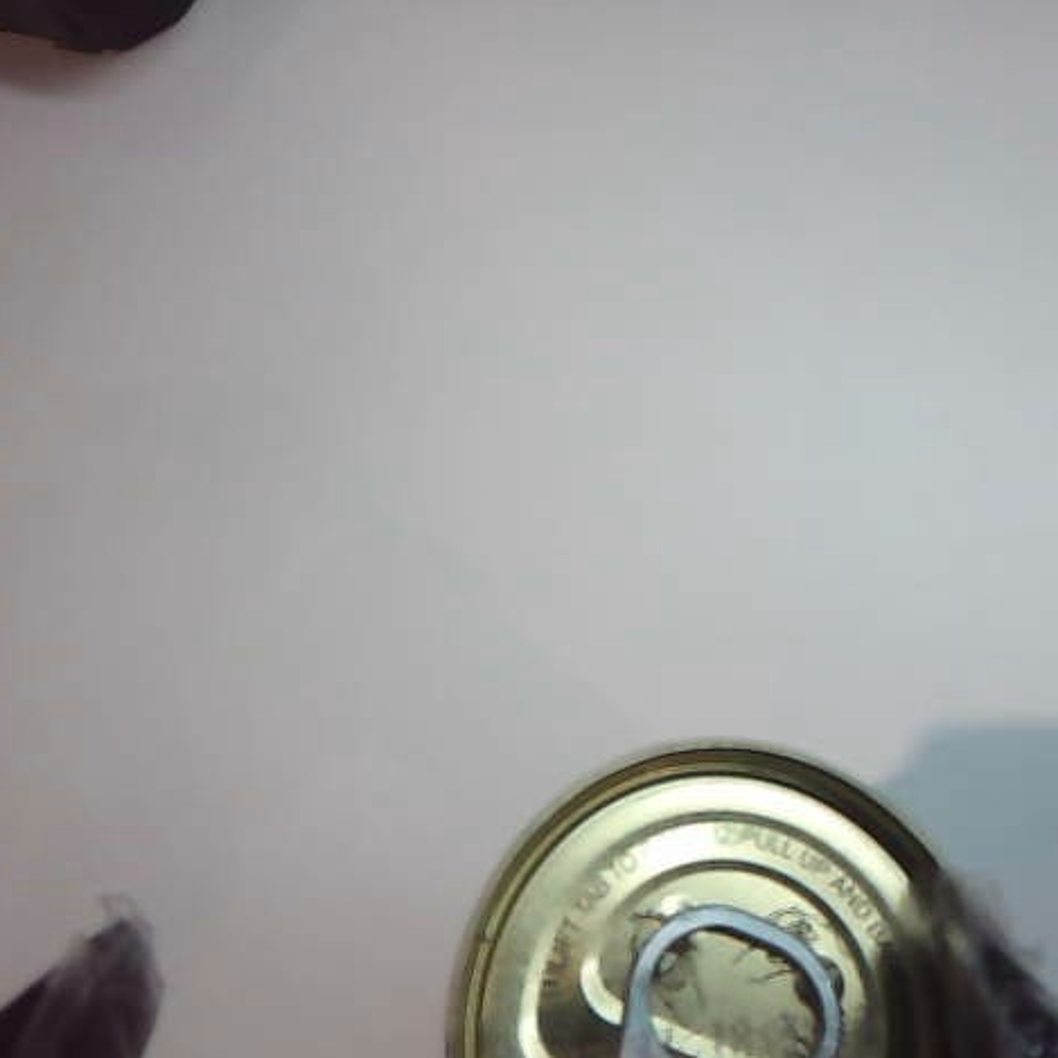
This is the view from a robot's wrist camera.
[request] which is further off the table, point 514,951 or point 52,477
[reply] Point 514,951
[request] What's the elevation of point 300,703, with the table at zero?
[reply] 0 millimetres
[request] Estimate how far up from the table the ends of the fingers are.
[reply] 195 millimetres
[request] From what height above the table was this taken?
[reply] 288 millimetres
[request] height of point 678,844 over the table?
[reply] 179 millimetres
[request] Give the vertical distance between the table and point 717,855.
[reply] 179 millimetres
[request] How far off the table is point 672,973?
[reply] 178 millimetres
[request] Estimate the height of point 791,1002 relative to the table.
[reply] 178 millimetres
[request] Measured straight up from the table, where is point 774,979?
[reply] 178 millimetres
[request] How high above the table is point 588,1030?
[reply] 178 millimetres
